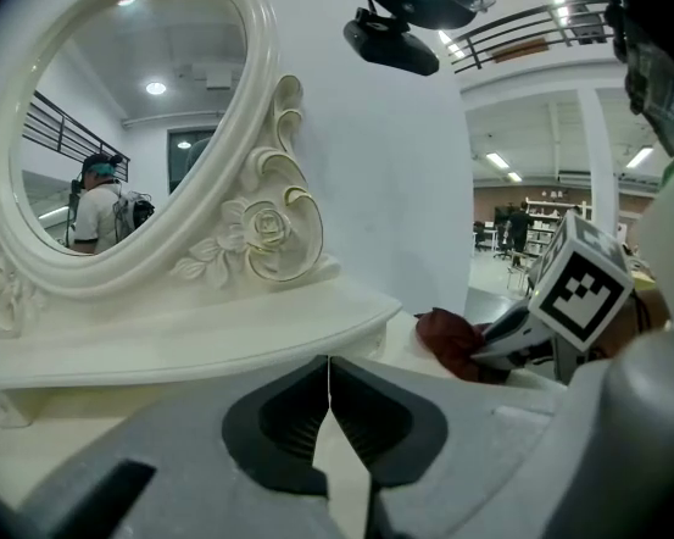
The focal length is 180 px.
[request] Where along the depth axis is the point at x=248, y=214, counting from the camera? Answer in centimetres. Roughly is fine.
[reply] Around 22 cm
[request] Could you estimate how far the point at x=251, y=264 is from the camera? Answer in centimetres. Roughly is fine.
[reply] Around 24 cm
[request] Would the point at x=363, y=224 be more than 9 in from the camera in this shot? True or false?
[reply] True
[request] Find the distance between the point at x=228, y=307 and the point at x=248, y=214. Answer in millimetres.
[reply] Around 129 mm
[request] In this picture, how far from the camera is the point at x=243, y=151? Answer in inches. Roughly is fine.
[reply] Around 8 in
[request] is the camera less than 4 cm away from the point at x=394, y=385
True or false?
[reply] False
